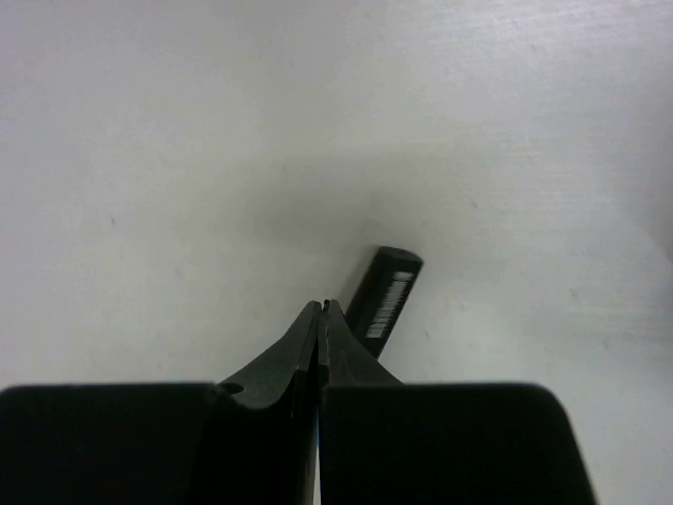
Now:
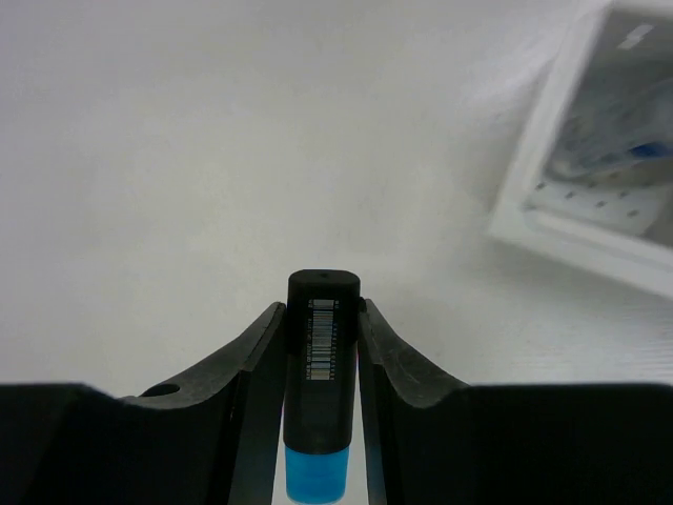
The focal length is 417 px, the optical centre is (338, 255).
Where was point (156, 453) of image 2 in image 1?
on the gripper
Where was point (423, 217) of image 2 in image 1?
[550, 266]
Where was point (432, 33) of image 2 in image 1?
out of view
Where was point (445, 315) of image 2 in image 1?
hidden
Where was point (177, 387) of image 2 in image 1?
on the gripper
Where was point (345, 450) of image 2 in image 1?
moved
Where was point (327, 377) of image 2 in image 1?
moved
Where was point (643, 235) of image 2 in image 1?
out of view
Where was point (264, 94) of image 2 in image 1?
out of view
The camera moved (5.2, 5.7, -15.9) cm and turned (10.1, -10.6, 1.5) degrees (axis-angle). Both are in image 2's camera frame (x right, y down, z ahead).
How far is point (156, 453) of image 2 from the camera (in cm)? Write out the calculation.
Same point in image 1: it moves with the camera, so can't triangulate
Depth: about 4.7 cm
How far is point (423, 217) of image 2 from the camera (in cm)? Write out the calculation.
Same point in image 1: (550, 266)
Lens distortion: small
With the camera's turn undone = (550, 266) rotated by (-10.1, 10.6, -1.5) degrees = (666, 339)
Disparity in x = 666 - 423 = 243 px
Pixels from centre = 666 - 338 = 328 px
Depth = (focal length * move right - pixels from centre * move ahead) / disparity = (417 * 5.2 - 328 * (-15.9)) / 243 = (2168.4 - (-5215.2)) / 243 = 7383.6 / 243 = 30.4 cm
